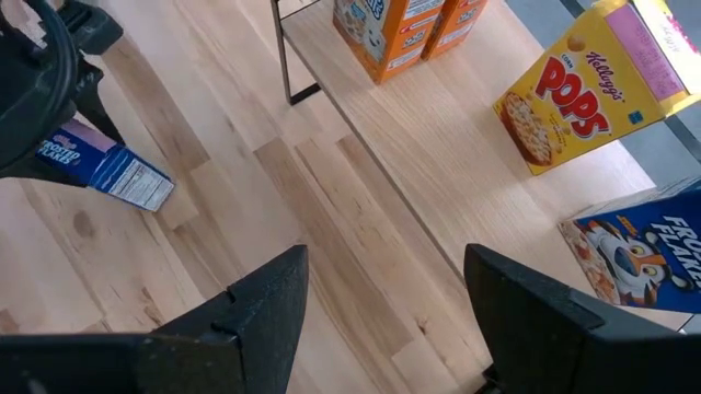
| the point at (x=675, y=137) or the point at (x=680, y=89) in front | the point at (x=680, y=89) |
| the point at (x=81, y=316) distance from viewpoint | 36.9cm |
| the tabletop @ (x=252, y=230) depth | 40.9cm |
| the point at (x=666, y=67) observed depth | 18.4cm |
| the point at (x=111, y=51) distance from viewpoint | 43.5cm |
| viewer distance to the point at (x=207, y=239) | 40.1cm |
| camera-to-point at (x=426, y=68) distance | 31.1cm |
